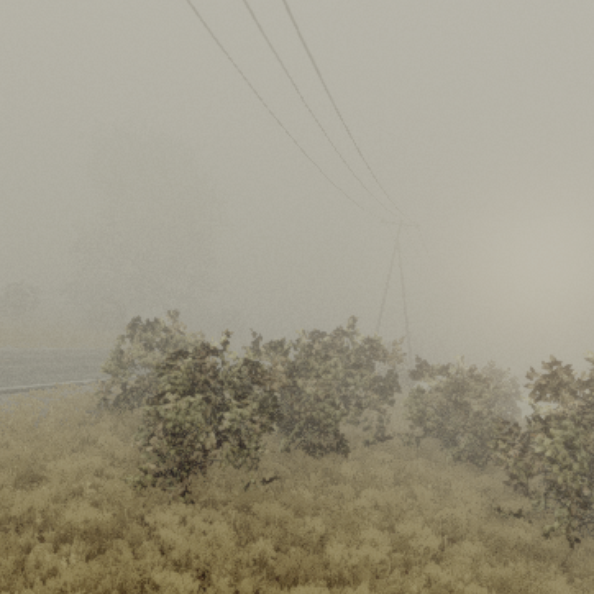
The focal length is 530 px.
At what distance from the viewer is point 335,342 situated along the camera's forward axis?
15.8m

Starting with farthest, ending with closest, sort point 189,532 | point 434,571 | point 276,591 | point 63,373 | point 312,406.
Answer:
point 63,373, point 312,406, point 189,532, point 434,571, point 276,591

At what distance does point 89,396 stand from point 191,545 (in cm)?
1027

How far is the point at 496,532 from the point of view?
887cm

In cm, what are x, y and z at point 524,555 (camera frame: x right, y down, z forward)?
(413, 471, 883)

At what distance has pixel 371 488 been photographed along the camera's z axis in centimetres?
1096

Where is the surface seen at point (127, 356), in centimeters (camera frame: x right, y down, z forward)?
(-428, 161, 1339)

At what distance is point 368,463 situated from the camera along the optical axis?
1220cm

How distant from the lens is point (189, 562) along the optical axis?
7139mm

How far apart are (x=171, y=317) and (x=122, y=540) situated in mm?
8090

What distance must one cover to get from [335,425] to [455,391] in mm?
4095

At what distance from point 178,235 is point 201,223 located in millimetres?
4345

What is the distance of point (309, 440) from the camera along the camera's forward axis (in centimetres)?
1245

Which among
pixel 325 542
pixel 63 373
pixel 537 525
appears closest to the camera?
pixel 325 542

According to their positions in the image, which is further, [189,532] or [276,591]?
[189,532]

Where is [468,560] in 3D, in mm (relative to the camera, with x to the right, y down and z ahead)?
(2791, 4292, 7923)

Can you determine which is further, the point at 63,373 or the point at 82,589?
the point at 63,373

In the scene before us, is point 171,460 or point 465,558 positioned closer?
point 465,558

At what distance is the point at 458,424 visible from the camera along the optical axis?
1420cm

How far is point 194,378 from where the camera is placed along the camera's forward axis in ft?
31.3
